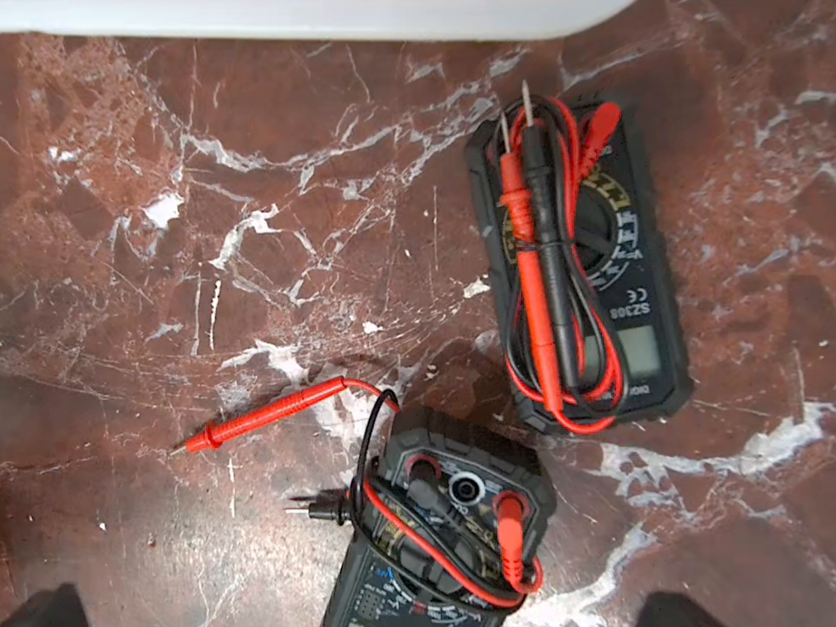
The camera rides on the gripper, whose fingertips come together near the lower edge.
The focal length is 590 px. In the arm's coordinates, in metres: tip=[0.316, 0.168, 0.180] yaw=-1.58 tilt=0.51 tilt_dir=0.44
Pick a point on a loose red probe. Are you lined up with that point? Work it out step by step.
Loose red probe: pixel (270, 410)
Spot straight below the gripper: (440, 421)
Error right in the image: about -0.081 m
Error up in the image: about -0.007 m
Image right, in the arm's axes = (cos(yaw), sin(yaw)) = (cos(-1.58), sin(-1.58)) = (-0.009, -1.000)
Image up, in the arm's axes = (-sin(yaw), cos(yaw)) = (1.000, -0.009)
Move = error right * image right + error up * image up = -0.081 * (-0.009, -1.000) + (-0.007) * (1.000, -0.009) = (-0.006, 0.081) m
Goal = tip + move = (0.316, 0.168) + (-0.006, 0.081) = (0.310, 0.249) m
Length of the move = sqrt((-0.006)^2 + 0.081^2) = 0.081 m
Lined up (within 0.02 m)? 0.081 >= 0.02, so no
